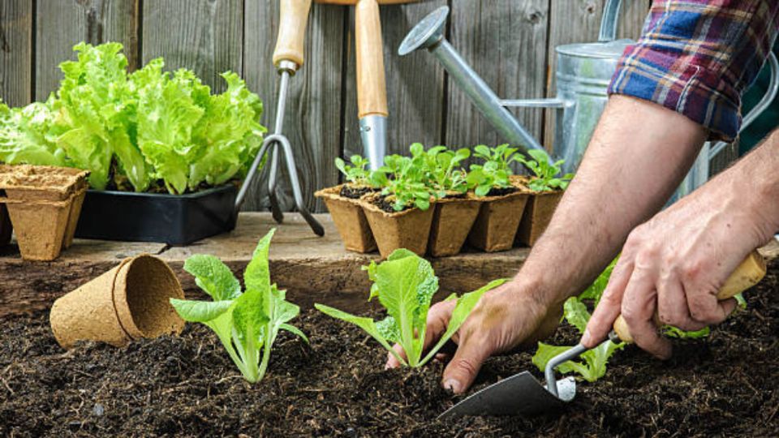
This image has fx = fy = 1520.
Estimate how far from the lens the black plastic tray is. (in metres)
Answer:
roughly 1.54 m
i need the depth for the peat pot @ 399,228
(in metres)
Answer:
roughly 1.48 m
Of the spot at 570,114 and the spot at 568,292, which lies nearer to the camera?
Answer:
the spot at 568,292
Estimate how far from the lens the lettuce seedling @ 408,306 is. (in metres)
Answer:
roughly 1.27 m
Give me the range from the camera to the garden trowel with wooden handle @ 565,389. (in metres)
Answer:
roughly 1.23 m
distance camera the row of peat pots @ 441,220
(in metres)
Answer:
roughly 1.51 m
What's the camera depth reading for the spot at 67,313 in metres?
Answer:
roughly 1.35 m
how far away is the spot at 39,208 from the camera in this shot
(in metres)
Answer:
roughly 1.45 m
